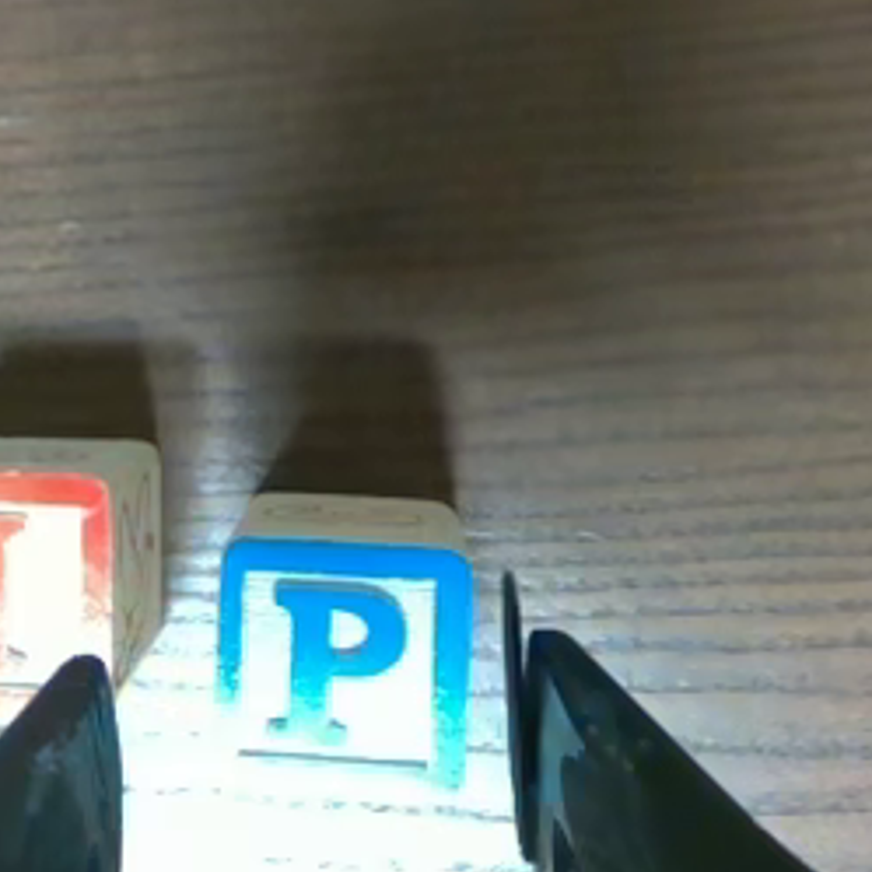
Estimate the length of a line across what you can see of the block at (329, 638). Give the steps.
Real size ~ 2.9 cm
Endpoints: (222, 633), (471, 645)
Size in pixels = sqrt((471 - 222)**2 + (645 - 633)**2) = 249 px
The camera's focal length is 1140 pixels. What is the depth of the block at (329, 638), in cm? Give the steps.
Depth = focal length * real size / size in pixels = 1140 * 2.9 / 249 = 13.3 cm
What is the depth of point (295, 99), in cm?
16.1
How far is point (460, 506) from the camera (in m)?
0.161
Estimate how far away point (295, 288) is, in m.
0.162
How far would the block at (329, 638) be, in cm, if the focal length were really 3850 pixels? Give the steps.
Depth = focal length * real size / size in pixels = 3850 * 2.9 / 249 = 44.8 cm
